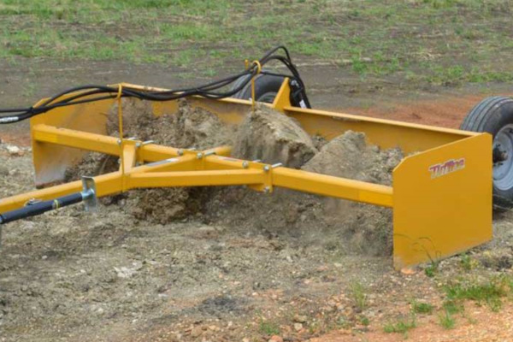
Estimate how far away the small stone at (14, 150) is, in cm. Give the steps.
Edge pixels: (6, 149), (22, 151)
Actual size ≈ 14.4 cm
Apparent size = √((22 - 6)² + (151 - 149)²) = 16 px
Focal length ≈ 1580 px
Depth = focal length × actual size / apparent size = 1580 × 14.4 / 16 = 1422.0 cm
